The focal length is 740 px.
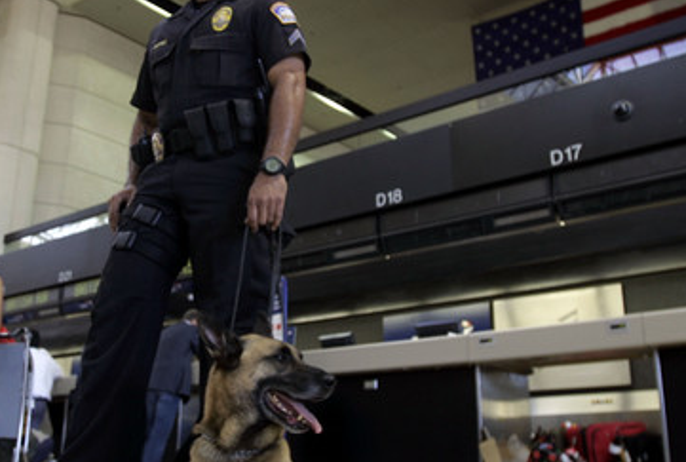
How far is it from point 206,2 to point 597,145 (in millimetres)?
3918

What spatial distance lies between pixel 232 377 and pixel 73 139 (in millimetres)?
9147

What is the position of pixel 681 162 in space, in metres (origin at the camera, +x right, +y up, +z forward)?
(2.29, 0.46, 5.40)

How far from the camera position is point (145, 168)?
2.43 metres

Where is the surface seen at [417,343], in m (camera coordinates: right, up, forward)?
(0.44, -0.69, 4.61)

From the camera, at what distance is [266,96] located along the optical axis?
2368 mm

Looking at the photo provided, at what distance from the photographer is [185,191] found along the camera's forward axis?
7.20 ft

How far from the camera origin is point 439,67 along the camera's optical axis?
1155 cm

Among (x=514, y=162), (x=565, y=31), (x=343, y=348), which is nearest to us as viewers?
(x=343, y=348)

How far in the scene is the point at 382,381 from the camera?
479cm

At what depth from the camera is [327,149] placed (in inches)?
281

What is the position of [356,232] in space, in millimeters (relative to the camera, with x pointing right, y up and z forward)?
(108, -18, 6704)

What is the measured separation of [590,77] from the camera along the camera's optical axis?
6040mm

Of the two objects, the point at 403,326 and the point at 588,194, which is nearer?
the point at 588,194

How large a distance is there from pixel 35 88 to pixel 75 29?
50.2 inches

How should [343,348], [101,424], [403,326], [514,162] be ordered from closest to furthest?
[101,424]
[343,348]
[514,162]
[403,326]

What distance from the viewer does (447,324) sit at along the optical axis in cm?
512

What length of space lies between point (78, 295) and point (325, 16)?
4.99m

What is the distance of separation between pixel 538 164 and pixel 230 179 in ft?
13.5

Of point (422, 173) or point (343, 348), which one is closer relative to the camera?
point (343, 348)

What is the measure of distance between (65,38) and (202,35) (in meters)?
9.13

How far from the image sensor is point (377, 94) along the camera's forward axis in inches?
487
